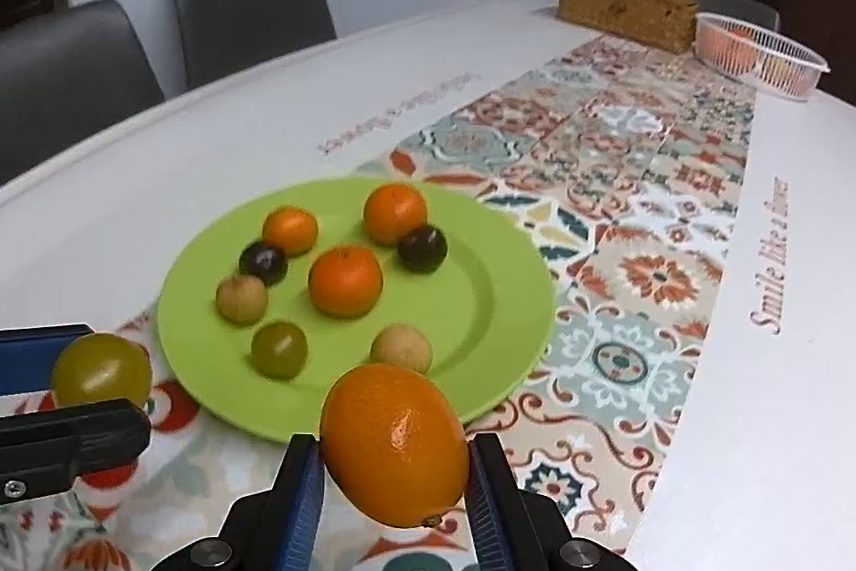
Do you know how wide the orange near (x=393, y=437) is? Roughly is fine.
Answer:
Approx. 0.03 m.
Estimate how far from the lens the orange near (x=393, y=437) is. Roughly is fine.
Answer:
Approx. 0.11 m.
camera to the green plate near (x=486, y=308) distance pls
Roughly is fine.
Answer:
Approx. 0.30 m.
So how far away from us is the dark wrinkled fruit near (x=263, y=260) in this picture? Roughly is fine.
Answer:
Approx. 0.31 m.
